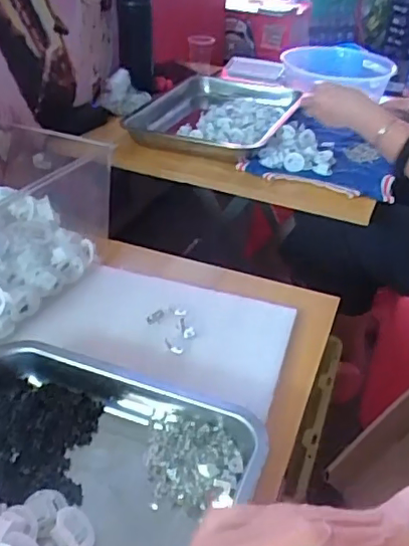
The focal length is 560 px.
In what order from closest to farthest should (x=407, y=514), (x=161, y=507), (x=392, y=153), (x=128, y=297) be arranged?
(x=407, y=514) → (x=161, y=507) → (x=128, y=297) → (x=392, y=153)

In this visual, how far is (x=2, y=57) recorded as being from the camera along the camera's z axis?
3.003 feet

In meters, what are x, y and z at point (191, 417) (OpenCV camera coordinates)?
(-0.012, 0.129, 0.497)

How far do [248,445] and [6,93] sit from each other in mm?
742

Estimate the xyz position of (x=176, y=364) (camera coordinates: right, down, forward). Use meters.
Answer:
(-0.029, 0.093, 0.567)

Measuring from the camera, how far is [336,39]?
2.562m

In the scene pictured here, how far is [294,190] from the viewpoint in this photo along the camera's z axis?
90.8 cm

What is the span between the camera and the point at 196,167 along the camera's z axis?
954 mm

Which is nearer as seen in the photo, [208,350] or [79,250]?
[208,350]

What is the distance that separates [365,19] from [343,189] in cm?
203.8

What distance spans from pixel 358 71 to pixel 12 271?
1.022 metres

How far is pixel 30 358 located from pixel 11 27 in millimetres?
635

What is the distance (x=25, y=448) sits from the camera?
0.464 m

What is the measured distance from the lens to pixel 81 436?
0.491 m

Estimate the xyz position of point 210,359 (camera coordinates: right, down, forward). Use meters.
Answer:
(0.006, 0.089, 0.580)

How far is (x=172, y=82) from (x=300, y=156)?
0.387 metres

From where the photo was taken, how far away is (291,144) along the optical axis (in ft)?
3.223

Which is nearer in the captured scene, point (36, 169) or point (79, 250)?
point (79, 250)

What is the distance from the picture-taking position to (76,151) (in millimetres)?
1063

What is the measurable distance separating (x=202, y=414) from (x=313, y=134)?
667 mm

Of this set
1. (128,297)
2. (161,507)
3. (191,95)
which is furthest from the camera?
(191,95)

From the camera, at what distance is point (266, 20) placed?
1.469 m

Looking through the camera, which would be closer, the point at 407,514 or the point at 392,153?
the point at 407,514
